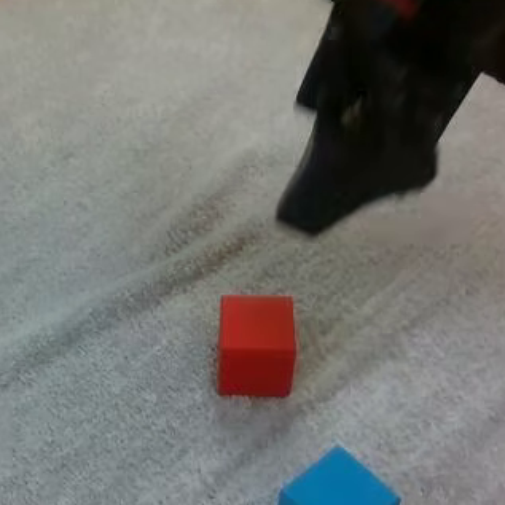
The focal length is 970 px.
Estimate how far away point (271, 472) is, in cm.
52.1
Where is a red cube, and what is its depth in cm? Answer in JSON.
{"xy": [257, 344], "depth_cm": 52.1}
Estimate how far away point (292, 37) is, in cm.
85.5
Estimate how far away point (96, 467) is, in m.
0.52
